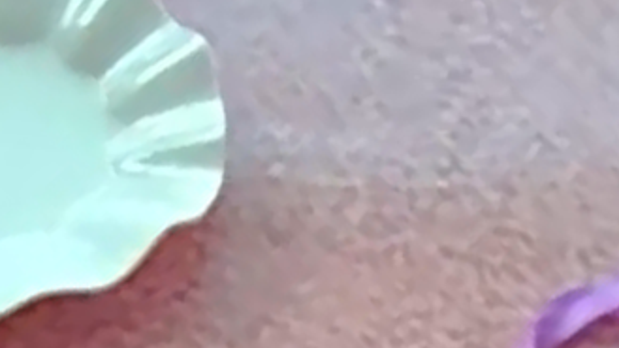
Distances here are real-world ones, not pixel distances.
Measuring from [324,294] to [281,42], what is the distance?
0.13 m

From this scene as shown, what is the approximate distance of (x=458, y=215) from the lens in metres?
0.53

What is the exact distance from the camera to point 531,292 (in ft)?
1.68

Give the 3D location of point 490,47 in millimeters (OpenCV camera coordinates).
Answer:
(76, -53, 599)

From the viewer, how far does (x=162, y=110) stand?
0.53 m

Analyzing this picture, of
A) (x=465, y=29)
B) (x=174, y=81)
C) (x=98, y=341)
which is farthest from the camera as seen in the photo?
(x=465, y=29)

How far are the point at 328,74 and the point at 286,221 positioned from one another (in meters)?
0.08

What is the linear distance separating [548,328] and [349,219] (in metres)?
0.08

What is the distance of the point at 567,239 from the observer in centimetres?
52.9

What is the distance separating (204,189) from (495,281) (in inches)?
4.31

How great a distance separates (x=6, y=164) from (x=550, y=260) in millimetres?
201

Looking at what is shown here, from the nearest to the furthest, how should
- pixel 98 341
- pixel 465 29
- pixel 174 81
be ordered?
pixel 98 341, pixel 174 81, pixel 465 29

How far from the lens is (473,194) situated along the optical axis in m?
0.54

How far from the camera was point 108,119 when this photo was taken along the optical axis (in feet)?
1.78

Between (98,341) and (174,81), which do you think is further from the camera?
(174,81)

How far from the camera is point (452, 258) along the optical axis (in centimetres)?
51.9

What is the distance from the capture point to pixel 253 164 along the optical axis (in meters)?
0.53

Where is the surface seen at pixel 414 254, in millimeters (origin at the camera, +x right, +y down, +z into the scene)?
(38, 29, 518)

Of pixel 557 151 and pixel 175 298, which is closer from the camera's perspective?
pixel 175 298

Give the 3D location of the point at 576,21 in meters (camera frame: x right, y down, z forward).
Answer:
(0.114, -0.065, 0.613)

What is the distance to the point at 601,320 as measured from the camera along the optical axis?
19.69 inches

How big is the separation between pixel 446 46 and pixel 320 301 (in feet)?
0.48
